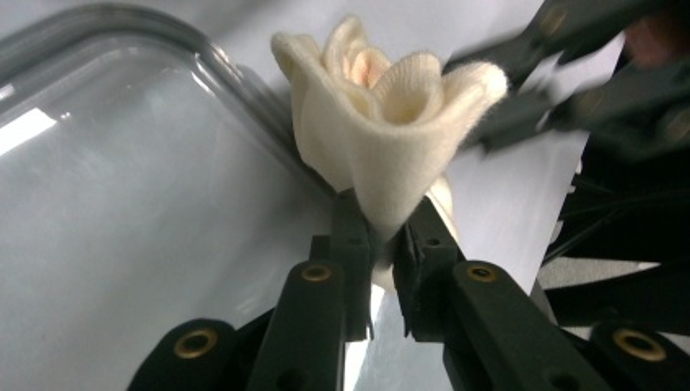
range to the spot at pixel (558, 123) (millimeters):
101
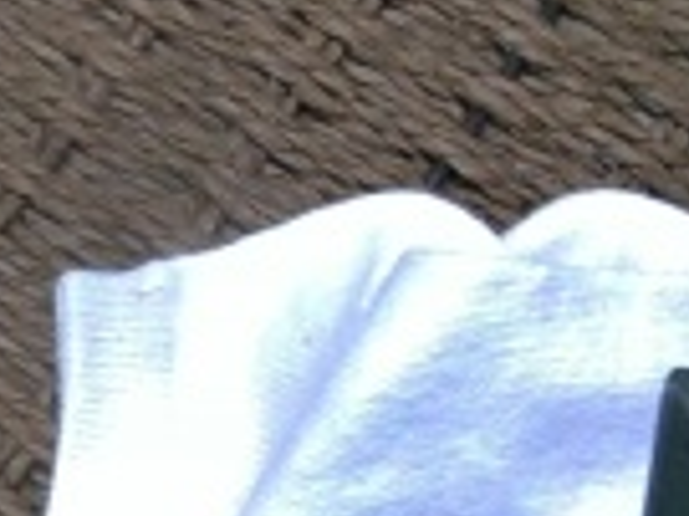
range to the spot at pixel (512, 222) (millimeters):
182
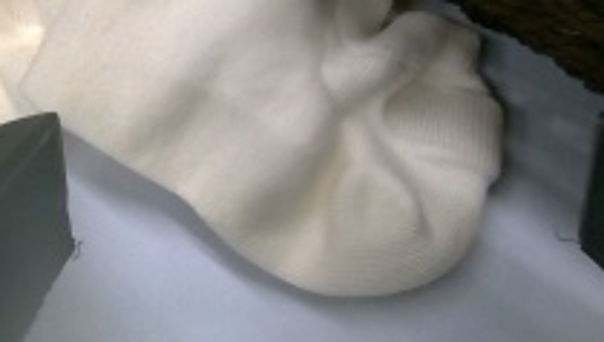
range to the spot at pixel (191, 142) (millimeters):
135
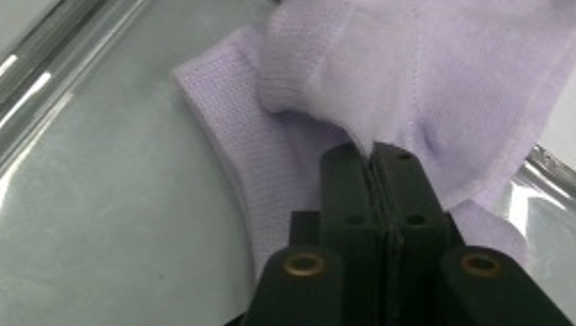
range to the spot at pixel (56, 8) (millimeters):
124
